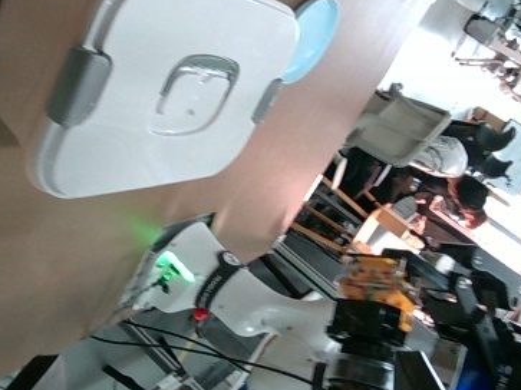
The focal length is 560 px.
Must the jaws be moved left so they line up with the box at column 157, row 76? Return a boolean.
True
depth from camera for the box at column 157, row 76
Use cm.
Around 50.4 centimeters.
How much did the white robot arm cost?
I can't tell the robot arm's price from a photo.
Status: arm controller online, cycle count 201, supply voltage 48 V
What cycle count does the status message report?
201 cycles
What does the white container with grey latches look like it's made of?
It looks like it's made of plastic.
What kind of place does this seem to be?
A robotics lab or workshop
